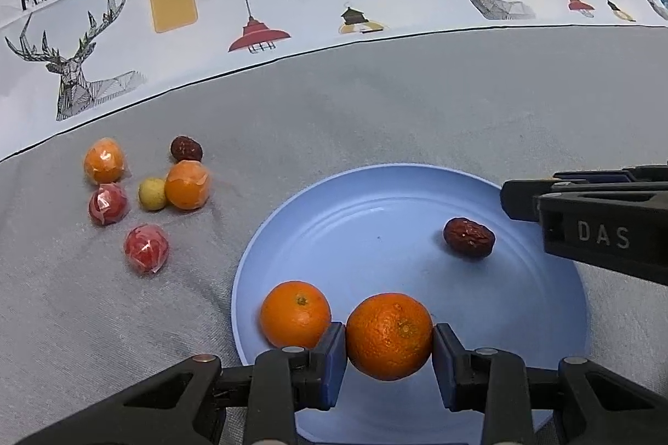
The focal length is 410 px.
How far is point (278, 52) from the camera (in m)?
0.45
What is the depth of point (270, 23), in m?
0.48
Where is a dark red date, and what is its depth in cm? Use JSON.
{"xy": [469, 239], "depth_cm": 25.7}
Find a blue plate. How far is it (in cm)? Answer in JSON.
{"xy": [381, 218], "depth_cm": 28.0}
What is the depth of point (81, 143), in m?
0.33
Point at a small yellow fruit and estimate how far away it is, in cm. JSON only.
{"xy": [151, 194], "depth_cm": 27.2}
